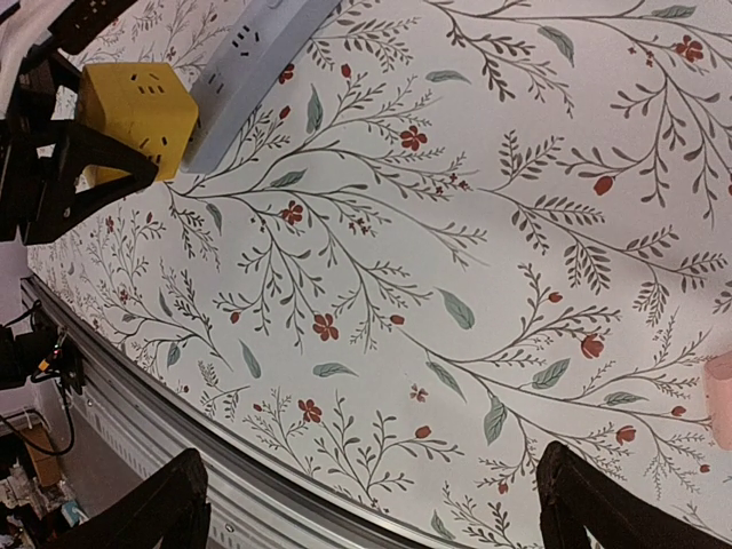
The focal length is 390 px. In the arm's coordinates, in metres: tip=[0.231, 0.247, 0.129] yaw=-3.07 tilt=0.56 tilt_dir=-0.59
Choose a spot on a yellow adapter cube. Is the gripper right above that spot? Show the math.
Yellow adapter cube: at (138, 103)
Going straight down, the gripper lands at: (471, 348)
Gap right in the image ≈ -0.148 m
Gap up in the image ≈ 0.137 m
Image right, in the arm's axes = (cos(yaw), sin(yaw)) = (cos(-3.07), sin(-3.07)) = (-0.997, -0.072)
Image up, in the arm's axes = (-sin(yaw), cos(yaw)) = (0.072, -0.997)
Move = gap right * image right + gap up * image up = -0.148 * (-0.997, -0.072) + 0.137 * (0.072, -0.997) = (0.157, -0.126) m
New position = tip + move = (0.231, 0.247) + (0.157, -0.126) = (0.388, 0.121) m
Distance to move = sqrt(0.157^2 + (-0.126)^2) = 0.201 m
Lined up (within 0.02 m)? 0.201 >= 0.02, so no
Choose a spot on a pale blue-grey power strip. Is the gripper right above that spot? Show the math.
Pale blue-grey power strip: at (272, 29)
Going straight down, the gripper lands at: (471, 348)
Gap right in the image ≈ -0.105 m
Gap up in the image ≈ 0.190 m
Image right, in the arm's axes = (cos(yaw), sin(yaw)) = (cos(-3.07), sin(-3.07)) = (-0.997, -0.072)
Image up, in the arm's axes = (-sin(yaw), cos(yaw)) = (0.072, -0.997)
Move = gap right * image right + gap up * image up = -0.105 * (-0.997, -0.072) + 0.190 * (0.072, -0.997) = (0.118, -0.182) m
New position = tip + move = (0.231, 0.247) + (0.118, -0.182) = (0.349, 0.065) m
Distance to move = sqrt(0.118^2 + (-0.182)^2) = 0.217 m
Lined up (within 0.02 m)? 0.217 >= 0.02, so no
